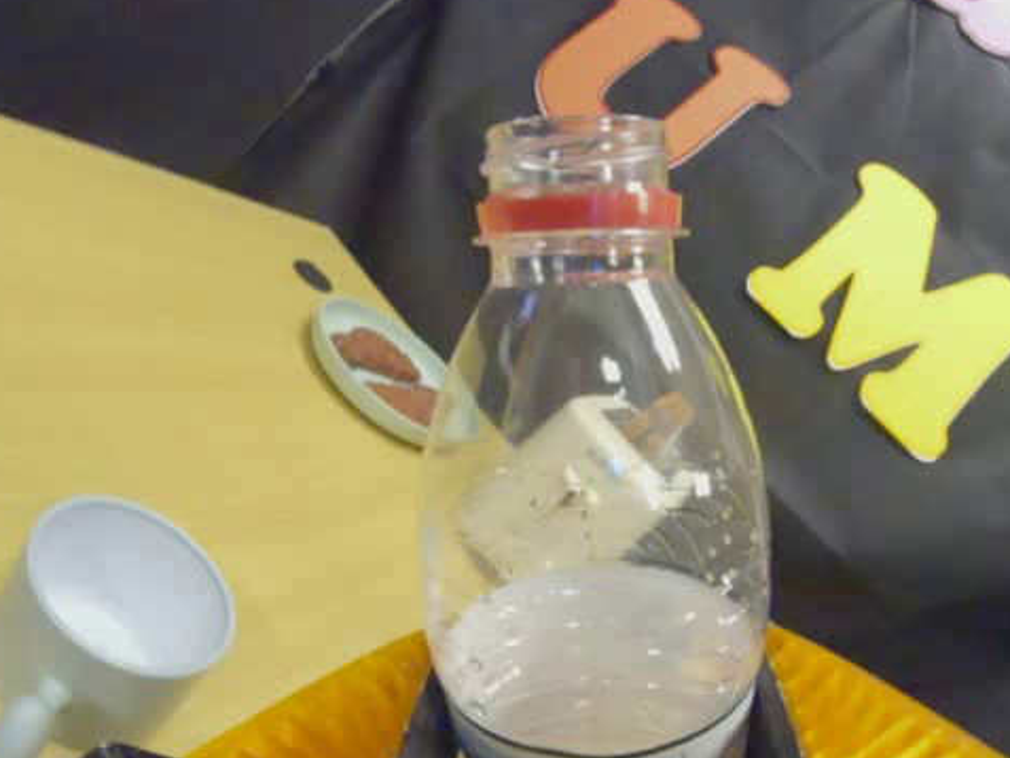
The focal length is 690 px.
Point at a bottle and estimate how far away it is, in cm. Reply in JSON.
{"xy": [593, 507], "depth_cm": 9.4}
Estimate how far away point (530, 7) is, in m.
0.96
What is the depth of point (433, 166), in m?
0.95
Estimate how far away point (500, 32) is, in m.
0.96
